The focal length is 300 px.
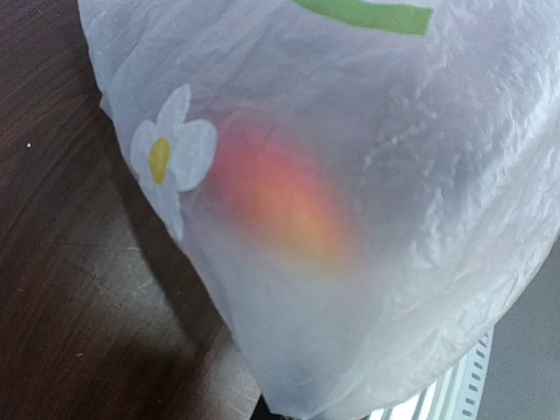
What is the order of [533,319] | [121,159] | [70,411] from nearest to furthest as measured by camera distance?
[70,411], [121,159], [533,319]

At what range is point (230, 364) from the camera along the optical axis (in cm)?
14.1

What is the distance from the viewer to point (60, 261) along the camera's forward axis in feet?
0.416

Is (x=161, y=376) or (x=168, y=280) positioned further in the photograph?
(x=168, y=280)

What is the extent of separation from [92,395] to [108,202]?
0.103 metres

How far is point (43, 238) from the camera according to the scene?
0.126 meters

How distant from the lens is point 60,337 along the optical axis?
0.369 feet

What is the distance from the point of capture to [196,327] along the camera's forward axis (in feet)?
0.469

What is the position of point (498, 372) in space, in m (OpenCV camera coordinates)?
(0.216, 0.160, 0.211)

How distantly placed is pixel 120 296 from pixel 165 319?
0.026m

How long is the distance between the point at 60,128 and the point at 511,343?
444 millimetres

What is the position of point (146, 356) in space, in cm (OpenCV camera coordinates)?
(-6.7, 7.2, 12.7)

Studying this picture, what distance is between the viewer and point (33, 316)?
0.360ft

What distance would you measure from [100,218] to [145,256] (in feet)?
0.111

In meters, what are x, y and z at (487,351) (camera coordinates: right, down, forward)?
(0.197, 0.133, 0.215)

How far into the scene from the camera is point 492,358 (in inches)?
8.44

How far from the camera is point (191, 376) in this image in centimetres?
13.1

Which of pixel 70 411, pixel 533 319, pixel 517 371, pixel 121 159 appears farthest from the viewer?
pixel 533 319

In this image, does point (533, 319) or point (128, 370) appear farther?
point (533, 319)

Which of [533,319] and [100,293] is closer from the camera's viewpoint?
[100,293]

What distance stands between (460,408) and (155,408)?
9.10 inches

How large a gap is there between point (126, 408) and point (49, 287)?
0.237ft

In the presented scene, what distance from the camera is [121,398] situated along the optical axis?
11.3cm
